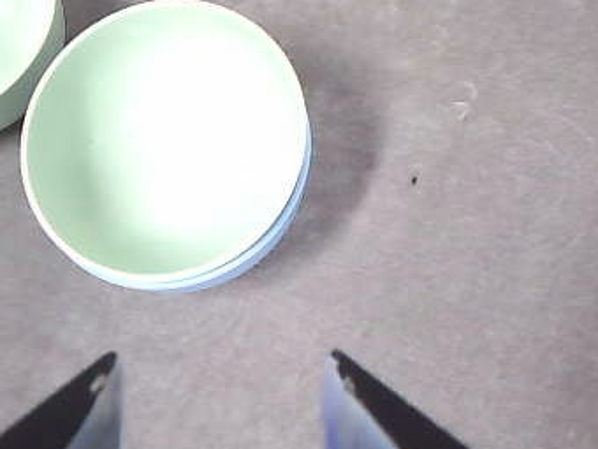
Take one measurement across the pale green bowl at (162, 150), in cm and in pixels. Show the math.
Real size ≈ 13.8 cm
Edge pixels: (40, 224), (286, 60)
Size in pixels = √((286 − 40)² + (224 − 60)²) = 296 px
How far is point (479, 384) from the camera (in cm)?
35.9
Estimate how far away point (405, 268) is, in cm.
38.8
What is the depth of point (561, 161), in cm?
38.8
